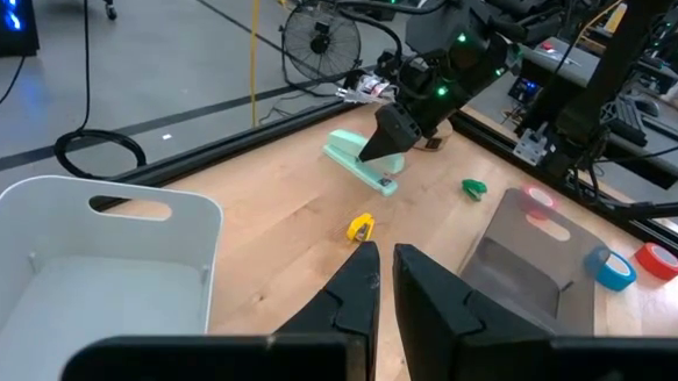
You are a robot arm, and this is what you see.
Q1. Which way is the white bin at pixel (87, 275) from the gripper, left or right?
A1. Left.

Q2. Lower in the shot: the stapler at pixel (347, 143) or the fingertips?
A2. In the shot, the fingertips appear lower than the stapler at pixel (347, 143).

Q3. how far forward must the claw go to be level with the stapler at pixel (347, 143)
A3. Around 42.1 cm to go.

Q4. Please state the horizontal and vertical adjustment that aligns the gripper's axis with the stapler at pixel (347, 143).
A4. Move 1.4 cm to the left and 6.5 cm down.

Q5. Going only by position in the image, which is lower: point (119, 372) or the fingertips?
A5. Point (119, 372) is lower in the image.

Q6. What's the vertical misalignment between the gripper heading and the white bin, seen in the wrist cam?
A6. 11.2 cm down relative to the gripper axis.

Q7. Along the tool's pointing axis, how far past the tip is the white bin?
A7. 16.0 cm forward.

